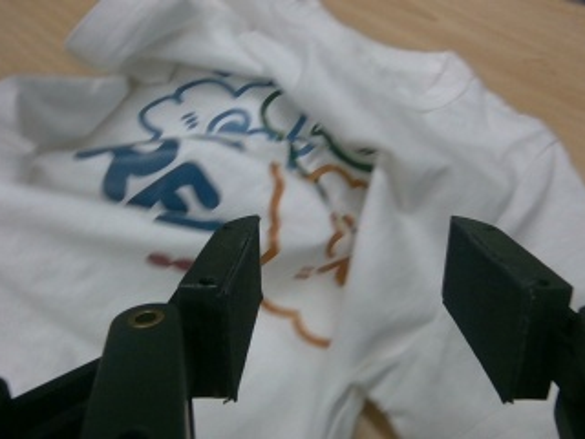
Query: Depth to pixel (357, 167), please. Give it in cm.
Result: 20.7 cm.
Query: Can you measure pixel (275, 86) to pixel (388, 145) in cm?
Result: 10.6 cm.
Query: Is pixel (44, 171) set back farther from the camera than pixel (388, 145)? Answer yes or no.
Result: Yes.
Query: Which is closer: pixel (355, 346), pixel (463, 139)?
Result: Pixel (355, 346).
